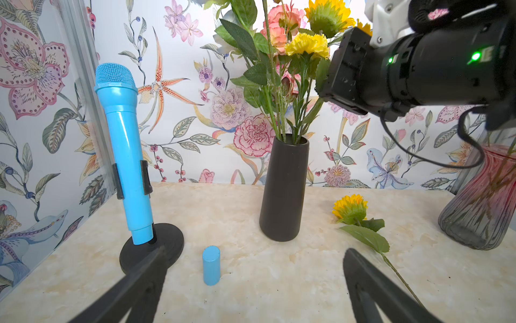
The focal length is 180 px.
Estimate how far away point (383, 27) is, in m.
0.19
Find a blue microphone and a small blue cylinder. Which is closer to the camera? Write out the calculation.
Blue microphone: pixel (123, 144), depth ≈ 24.4 cm
Small blue cylinder: pixel (211, 265), depth ≈ 29.5 cm
Comparison: 24.4 < 29.5
Closer to the camera: blue microphone
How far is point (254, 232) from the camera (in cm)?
42.3
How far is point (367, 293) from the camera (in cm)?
7.8
